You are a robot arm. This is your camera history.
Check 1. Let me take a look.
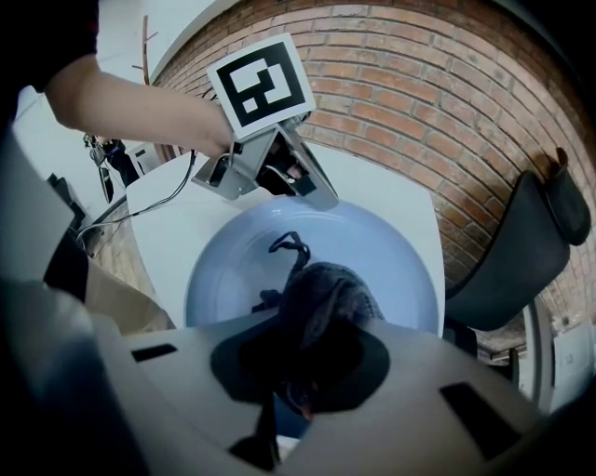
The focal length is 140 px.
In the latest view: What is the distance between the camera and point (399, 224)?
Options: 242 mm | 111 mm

242 mm

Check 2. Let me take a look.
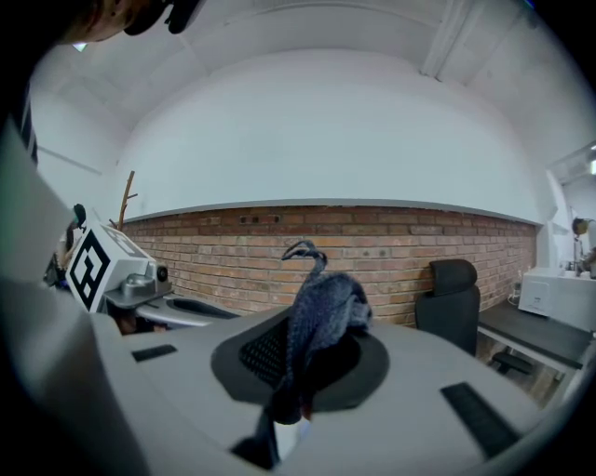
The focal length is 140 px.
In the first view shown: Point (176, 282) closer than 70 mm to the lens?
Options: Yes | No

No

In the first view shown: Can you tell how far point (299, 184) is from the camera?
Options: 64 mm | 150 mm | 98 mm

150 mm

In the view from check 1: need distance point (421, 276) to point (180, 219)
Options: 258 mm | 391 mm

391 mm

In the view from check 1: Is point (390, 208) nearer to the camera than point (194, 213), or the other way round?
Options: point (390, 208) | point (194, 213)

point (194, 213)

